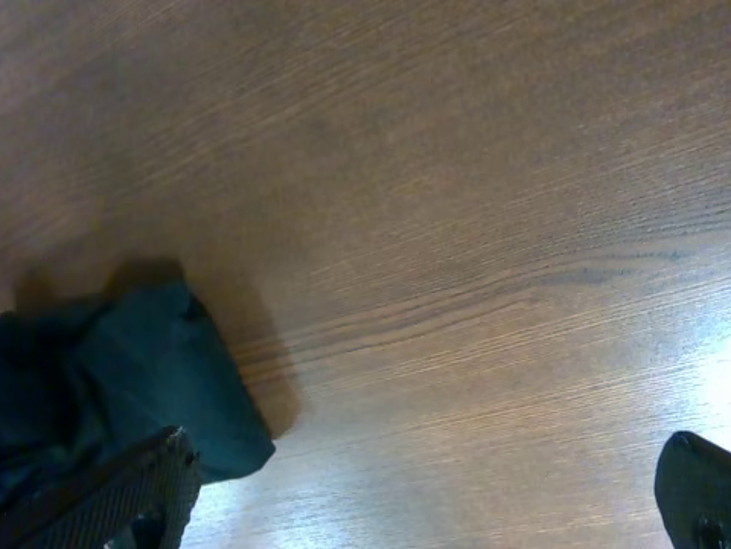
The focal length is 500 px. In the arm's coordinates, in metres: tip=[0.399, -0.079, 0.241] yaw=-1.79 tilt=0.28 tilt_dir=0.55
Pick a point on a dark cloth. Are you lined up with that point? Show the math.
Dark cloth: pixel (73, 380)
Going straight down, the gripper lands at: (501, 241)
Error right in the image ≈ -0.320 m
Error up in the image ≈ -0.111 m
Image right, in the arm's axes = (cos(yaw), sin(yaw)) = (cos(-1.79), sin(-1.79)) = (-0.217, -0.976)
Image up, in the arm's axes = (-sin(yaw), cos(yaw)) = (0.976, -0.217)
Move = error right * image right + error up * image up = -0.320 * (-0.217, -0.976) + (-0.111) * (0.976, -0.217) = (-0.039, 0.336) m
Goal = tip + move = (0.399, -0.079) + (-0.039, 0.336) = (0.360, 0.257) m
Distance to move = sqrt((-0.039)^2 + 0.336^2) = 0.338 m
Lined up (within 0.02 m)? 0.338 >= 0.02, so no
